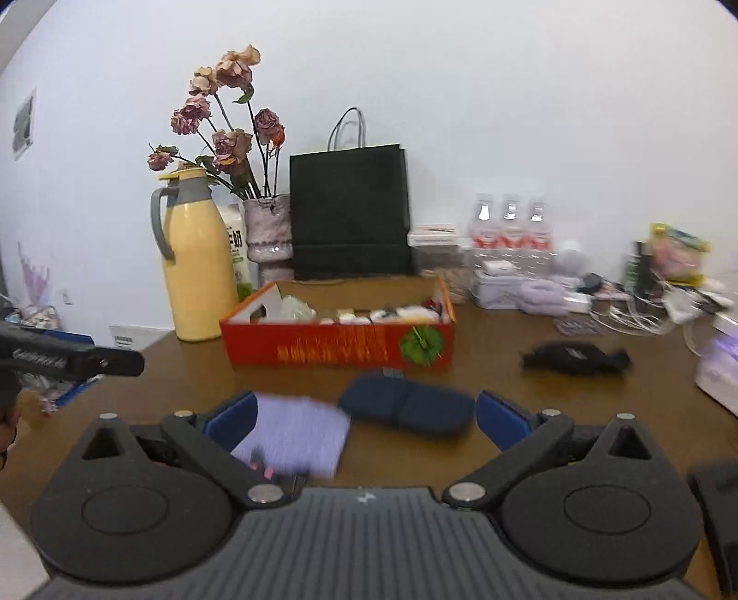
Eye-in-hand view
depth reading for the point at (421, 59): 61.3 centimetres
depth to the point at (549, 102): 58.3 centimetres
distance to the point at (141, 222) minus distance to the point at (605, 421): 63.2 centimetres
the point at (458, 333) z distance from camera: 54.4 centimetres
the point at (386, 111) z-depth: 67.7 centimetres
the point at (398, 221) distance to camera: 65.5 centimetres
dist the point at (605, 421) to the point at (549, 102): 66.2 centimetres
